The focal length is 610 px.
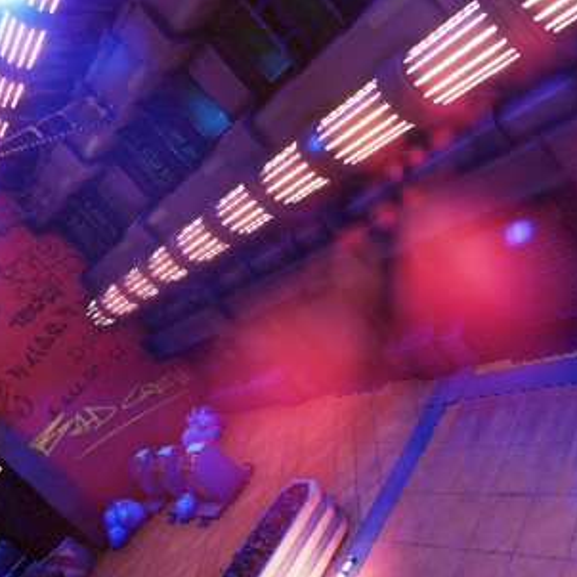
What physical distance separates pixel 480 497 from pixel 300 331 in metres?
6.73

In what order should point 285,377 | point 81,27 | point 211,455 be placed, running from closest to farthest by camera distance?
point 81,27
point 211,455
point 285,377

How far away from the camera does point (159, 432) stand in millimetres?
18229

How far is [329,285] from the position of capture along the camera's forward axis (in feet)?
36.5

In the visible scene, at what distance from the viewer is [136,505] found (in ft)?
54.0

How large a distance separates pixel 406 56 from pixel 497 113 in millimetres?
1469

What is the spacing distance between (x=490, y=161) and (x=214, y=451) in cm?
882

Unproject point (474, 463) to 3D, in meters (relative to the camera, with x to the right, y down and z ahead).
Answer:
(2.52, 2.28, 8.31)

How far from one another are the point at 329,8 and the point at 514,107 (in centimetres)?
263

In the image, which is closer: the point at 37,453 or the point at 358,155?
the point at 358,155

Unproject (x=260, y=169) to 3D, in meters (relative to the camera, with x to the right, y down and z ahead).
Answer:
(-0.39, -1.86, 9.40)

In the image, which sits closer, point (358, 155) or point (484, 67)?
point (484, 67)

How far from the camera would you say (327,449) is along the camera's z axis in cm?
1197

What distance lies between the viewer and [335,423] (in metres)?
12.6

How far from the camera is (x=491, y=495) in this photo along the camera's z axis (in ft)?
25.0

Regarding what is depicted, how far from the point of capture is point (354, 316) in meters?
12.4

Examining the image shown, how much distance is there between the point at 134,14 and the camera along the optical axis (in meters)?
9.15

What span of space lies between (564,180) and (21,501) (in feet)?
54.7

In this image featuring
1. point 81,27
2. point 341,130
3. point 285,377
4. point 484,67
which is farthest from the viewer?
point 285,377

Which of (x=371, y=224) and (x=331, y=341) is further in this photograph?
(x=331, y=341)

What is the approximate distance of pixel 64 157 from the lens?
13.6 metres

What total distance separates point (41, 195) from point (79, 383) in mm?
4944

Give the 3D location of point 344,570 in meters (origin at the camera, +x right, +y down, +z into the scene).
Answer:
(0.83, 3.57, 8.71)
